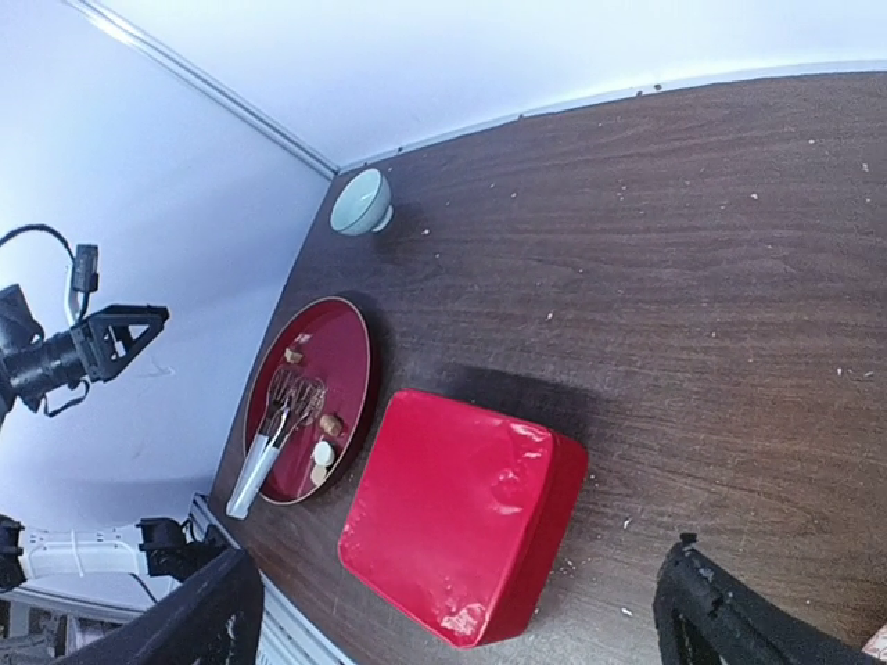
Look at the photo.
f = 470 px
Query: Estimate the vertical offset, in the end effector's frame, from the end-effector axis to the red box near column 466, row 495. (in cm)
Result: down 16.8 centimeters
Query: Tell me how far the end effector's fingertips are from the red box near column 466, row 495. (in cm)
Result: approx. 26.4 centimeters
